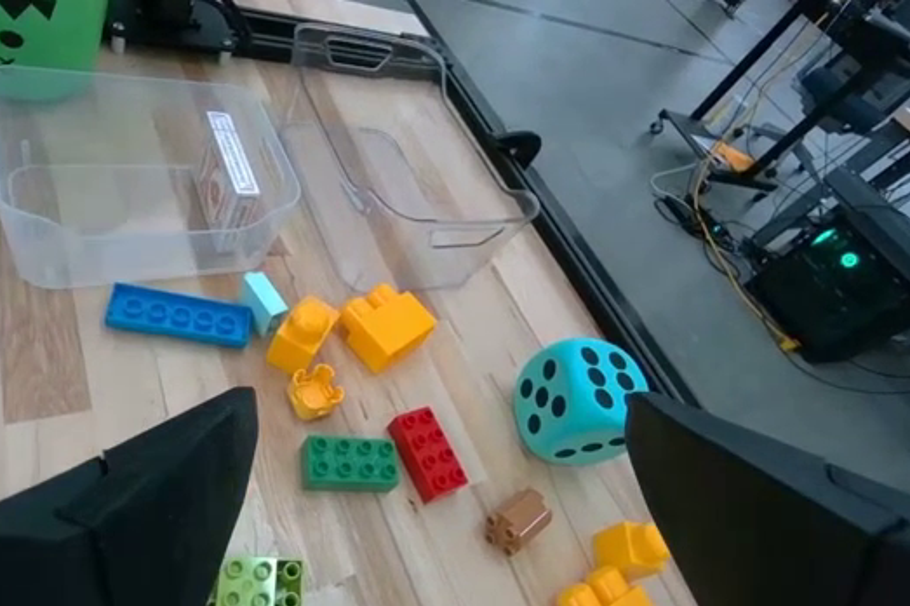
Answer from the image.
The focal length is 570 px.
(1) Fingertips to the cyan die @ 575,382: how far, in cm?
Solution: The fingertips are 35.4 centimetres from the cyan die @ 575,382.
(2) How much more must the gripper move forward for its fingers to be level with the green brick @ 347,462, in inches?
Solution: Roughly 9.0 inches ahead of the tips.
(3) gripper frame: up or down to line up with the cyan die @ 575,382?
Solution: For pointing at the cyan die @ 575,382, the required vertical shift in the gripper frame is down.
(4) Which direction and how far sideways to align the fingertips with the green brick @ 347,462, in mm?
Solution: My estimate is 41 millimetres to the left.
